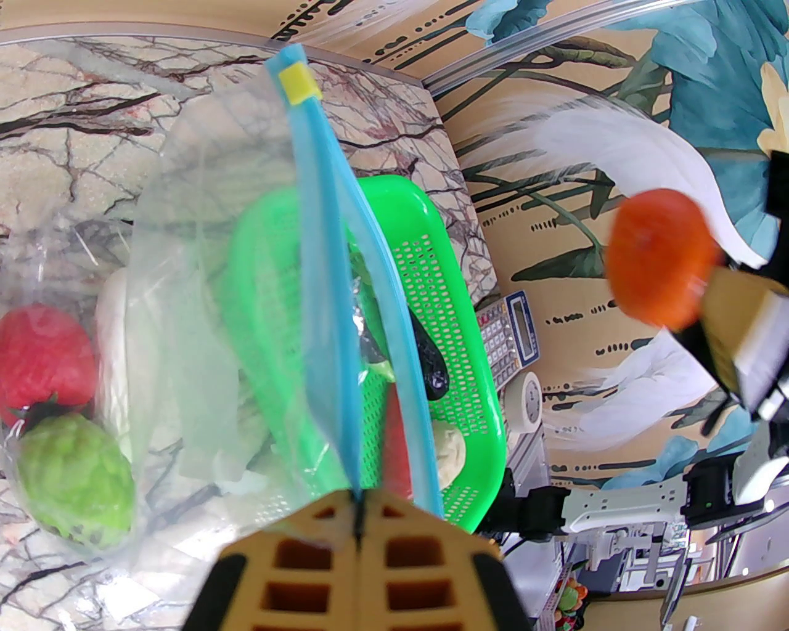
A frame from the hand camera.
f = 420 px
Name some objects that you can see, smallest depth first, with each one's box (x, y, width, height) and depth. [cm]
1. red tomato: [0, 304, 97, 122]; 17.4 cm
2. red tomato: [383, 385, 29, 115]; 41.2 cm
3. black eggplant: [409, 308, 40, 93]; 43.5 cm
4. white tape roll: [503, 372, 39, 62]; 67.2 cm
5. calculator: [476, 291, 63, 100]; 69.1 cm
6. green custard apple: [557, 587, 22, 24]; 101.0 cm

